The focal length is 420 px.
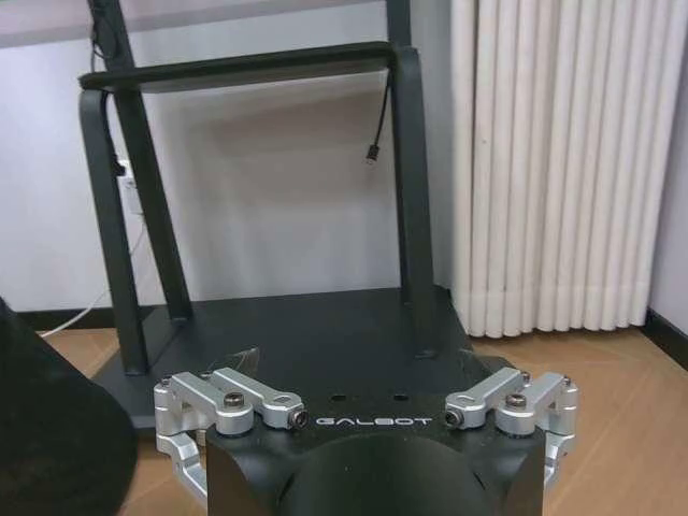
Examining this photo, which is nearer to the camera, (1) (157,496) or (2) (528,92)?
(1) (157,496)

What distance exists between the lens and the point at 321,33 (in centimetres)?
85.4

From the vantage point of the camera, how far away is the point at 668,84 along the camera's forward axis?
0.70m

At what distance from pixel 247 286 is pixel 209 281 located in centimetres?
10.1

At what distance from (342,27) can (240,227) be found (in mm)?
492

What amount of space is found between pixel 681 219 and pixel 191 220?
1014 millimetres

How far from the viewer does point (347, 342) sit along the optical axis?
80.8cm

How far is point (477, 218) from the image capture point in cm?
81.1

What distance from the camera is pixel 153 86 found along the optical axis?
693 millimetres

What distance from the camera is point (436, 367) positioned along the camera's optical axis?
70.8cm

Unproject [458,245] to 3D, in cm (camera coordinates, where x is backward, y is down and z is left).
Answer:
(-84.0, -3.2, -24.0)

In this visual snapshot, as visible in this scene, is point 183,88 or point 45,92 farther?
point 45,92

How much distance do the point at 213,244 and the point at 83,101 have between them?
0.43m

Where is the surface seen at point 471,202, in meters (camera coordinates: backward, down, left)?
(-0.809, -0.114, -0.256)

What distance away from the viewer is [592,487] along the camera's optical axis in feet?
1.87

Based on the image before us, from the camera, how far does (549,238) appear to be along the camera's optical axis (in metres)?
0.81

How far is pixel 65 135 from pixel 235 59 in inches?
23.98

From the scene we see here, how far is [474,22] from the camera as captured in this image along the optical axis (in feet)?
2.32

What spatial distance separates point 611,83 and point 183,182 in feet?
2.89

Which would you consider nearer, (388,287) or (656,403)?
(656,403)

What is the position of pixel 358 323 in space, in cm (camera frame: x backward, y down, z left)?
(-87.1, 12.6, -4.1)

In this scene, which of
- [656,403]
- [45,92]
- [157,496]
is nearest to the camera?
[157,496]

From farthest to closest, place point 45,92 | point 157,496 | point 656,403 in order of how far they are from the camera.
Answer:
point 45,92, point 656,403, point 157,496
